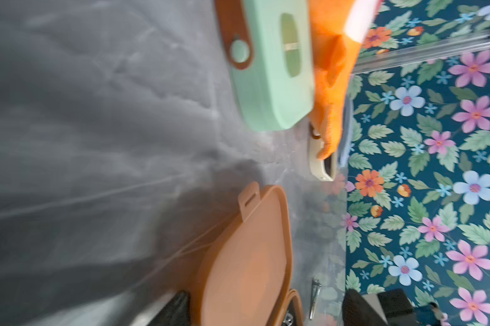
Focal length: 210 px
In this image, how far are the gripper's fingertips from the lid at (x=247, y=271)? 3.6 centimeters.
